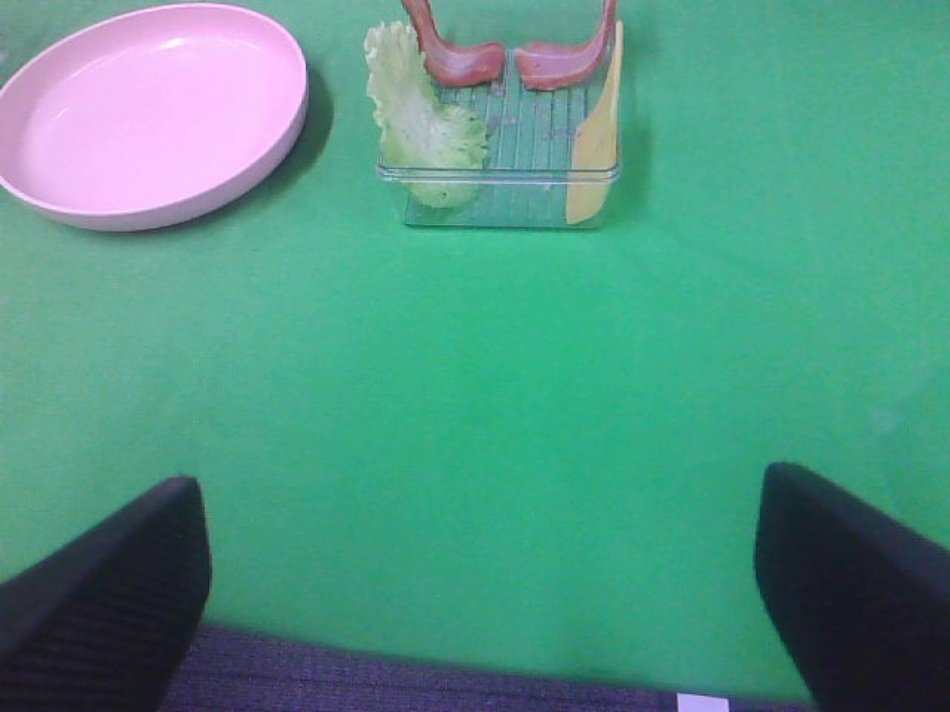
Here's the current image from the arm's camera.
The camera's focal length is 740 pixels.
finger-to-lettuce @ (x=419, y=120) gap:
37 centimeters
